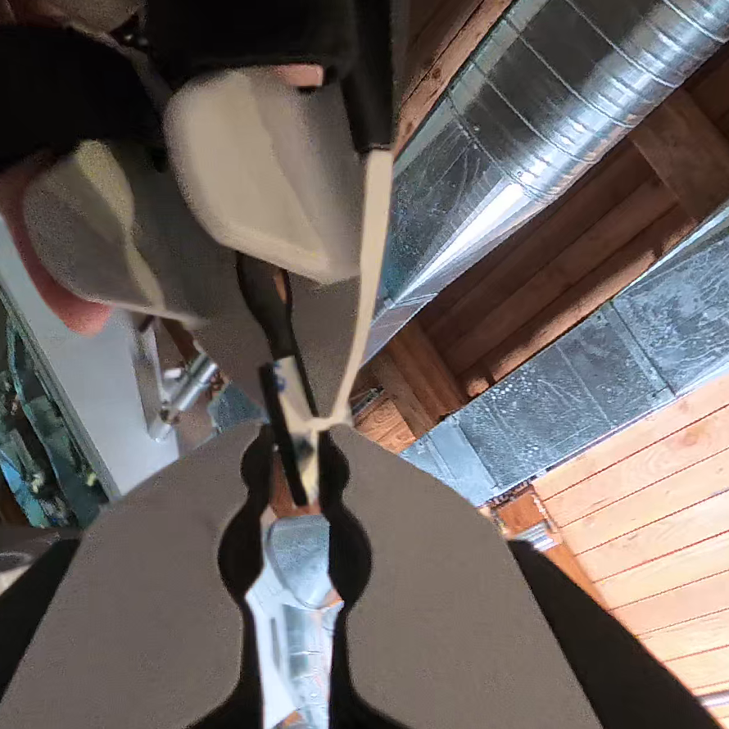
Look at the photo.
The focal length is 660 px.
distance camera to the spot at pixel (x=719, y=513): 240 centimetres
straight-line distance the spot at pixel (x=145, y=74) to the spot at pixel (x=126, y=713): 12 centimetres
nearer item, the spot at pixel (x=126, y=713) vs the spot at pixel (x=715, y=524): the spot at pixel (x=126, y=713)
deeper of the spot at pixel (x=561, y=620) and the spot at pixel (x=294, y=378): the spot at pixel (x=294, y=378)
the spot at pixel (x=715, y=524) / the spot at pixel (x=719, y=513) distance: 5 centimetres
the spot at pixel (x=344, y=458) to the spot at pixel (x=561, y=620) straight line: 5 centimetres
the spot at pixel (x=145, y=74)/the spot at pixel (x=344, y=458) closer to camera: the spot at pixel (x=344, y=458)
